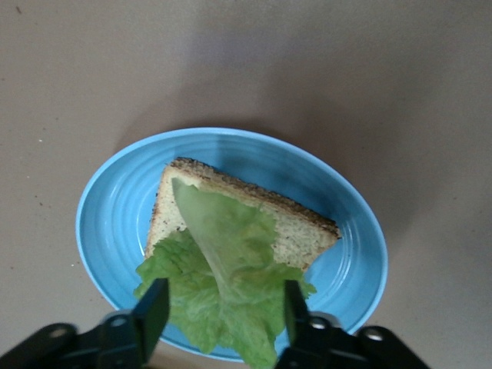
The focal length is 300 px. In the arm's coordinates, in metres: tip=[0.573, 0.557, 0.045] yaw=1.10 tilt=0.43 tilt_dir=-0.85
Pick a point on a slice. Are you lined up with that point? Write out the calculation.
Slice: pixel (306, 234)
Going straight down, the gripper lands at: (230, 285)
Error right in the image ≈ 0.040 m
Error up in the image ≈ 0.023 m
Image right, in the arm's axes = (cos(yaw), sin(yaw)) = (cos(1.10), sin(1.10)) = (0.454, 0.891)
Image up, in the arm's axes = (-sin(yaw), cos(yaw)) = (-0.891, 0.454)
Move = error right × image right + error up × image up = 0.040 × (0.454, 0.891) + 0.023 × (-0.891, 0.454) = (-0.002, 0.046) m
Goal = tip + move = (0.573, 0.557) + (-0.002, 0.046) = (0.571, 0.603) m
Length of the move = √((-0.002)² + 0.046²) = 0.046 m
Lined up (within 0.02 m)? 0.046 ≥ 0.02, so no
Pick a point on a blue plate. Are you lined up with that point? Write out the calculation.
Blue plate: pixel (349, 273)
Going straight down, the gripper lands at: (230, 285)
Error right in the image ≈ 0.072 m
Error up in the image ≈ -0.014 m (measured in the arm's xy plane; from this camera angle, the point appears above the landing spot)
Image right, in the arm's axes = (cos(yaw), sin(yaw)) = (cos(1.10), sin(1.10)) = (0.454, 0.891)
Image up, in the arm's axes = (-sin(yaw), cos(yaw)) = (-0.891, 0.454)
Move = error right × image right + error up × image up = 0.072 × (0.454, 0.891) + (-0.014) × (-0.891, 0.454) = (0.045, 0.058) m
Goal = tip + move = (0.573, 0.557) + (0.045, 0.058) = (0.618, 0.615) m
Length of the move = √(0.045² + 0.058²) = 0.073 m
Lined up (within 0.02 m)? 0.073 ≥ 0.02, so no
